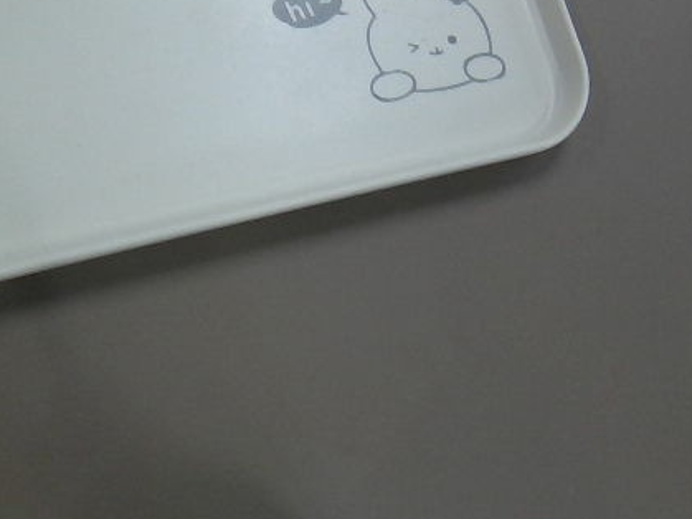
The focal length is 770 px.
**Report the depth value at the spot at pixel <139, 114>. Measure in millimeters. Number only.**
279

**How far is the spot at pixel <288, 189> from me, looking through this camera? Measure in millimeters. Number only.**
285

**How far away from the viewer does the spot at pixel <398, 392> sit? Measure in millimeters. Number only.**
278

**Estimate the camera's range to the spot at pixel <355, 372>. Measure in millimeters. Number only.**
276

